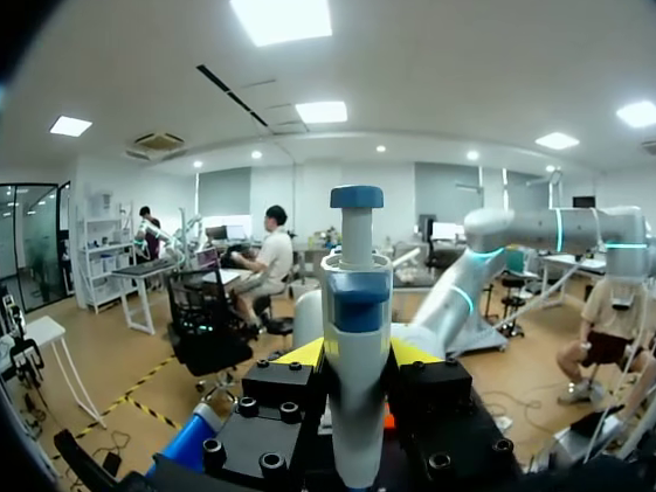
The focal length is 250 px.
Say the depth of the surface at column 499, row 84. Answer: Around 161.4 centimetres
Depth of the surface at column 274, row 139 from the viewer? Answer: Around 368.5 centimetres
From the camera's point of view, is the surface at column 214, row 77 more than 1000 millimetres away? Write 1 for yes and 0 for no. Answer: 1
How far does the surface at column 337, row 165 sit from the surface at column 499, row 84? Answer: Around 380.7 centimetres
